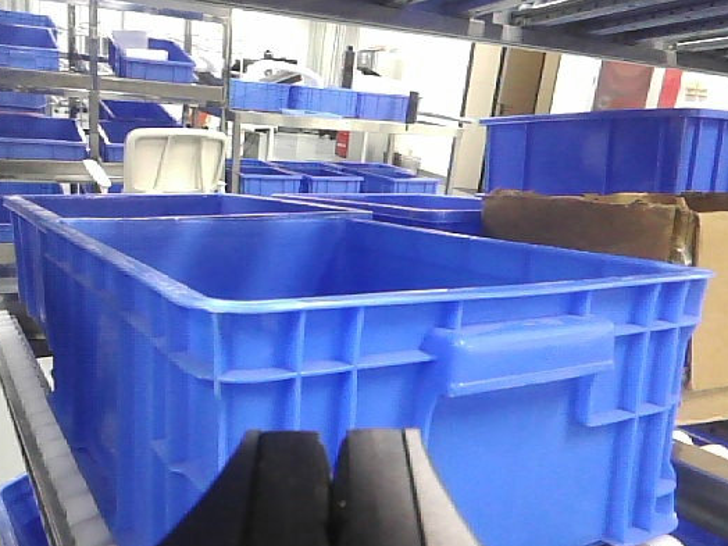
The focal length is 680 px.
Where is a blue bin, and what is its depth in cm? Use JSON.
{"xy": [349, 339], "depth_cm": 28.1}
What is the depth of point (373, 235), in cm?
71.0
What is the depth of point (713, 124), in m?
1.093
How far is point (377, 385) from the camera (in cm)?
29.5
